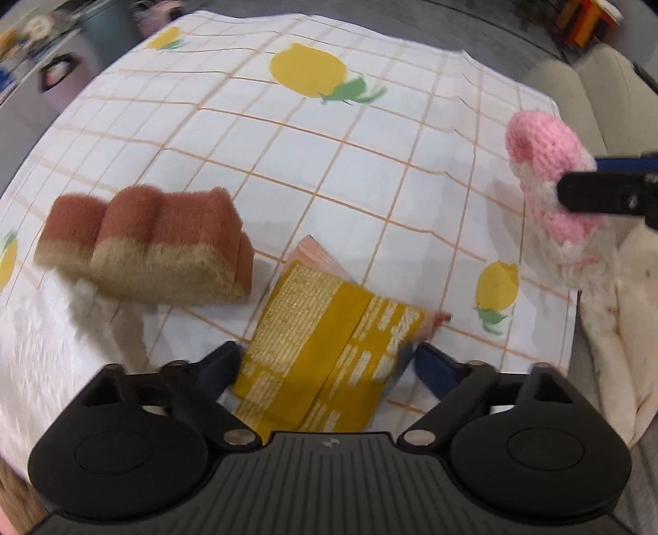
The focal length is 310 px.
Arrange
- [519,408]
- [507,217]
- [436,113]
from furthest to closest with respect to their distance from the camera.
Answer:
[436,113] > [507,217] > [519,408]

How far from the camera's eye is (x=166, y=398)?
7.6 centimetres

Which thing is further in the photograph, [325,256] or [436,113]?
[436,113]

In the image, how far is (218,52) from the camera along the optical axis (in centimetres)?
22.6

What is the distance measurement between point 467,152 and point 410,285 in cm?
10.8

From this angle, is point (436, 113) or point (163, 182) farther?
point (436, 113)

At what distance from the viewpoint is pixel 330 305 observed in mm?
132

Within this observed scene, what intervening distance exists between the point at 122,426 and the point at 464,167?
0.21m

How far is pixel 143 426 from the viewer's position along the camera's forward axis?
56 millimetres

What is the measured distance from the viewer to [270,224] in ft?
0.52

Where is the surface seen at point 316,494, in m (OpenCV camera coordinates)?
(-0.003, 0.040, 0.046)

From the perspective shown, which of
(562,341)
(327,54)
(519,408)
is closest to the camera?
(519,408)

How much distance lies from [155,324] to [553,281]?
0.743ft

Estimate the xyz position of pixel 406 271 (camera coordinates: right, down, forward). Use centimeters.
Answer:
(3.7, -0.2, 15.1)

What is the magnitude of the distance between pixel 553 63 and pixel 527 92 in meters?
0.27

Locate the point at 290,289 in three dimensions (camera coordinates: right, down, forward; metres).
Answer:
(-0.018, 0.006, 0.135)

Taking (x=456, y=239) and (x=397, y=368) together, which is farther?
(x=456, y=239)

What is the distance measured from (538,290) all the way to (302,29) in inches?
12.57

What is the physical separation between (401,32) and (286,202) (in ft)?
4.42

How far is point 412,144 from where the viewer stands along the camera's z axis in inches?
7.14

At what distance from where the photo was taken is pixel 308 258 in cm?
15.0

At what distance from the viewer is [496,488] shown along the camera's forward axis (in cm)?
4.2

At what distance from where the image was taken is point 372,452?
57mm
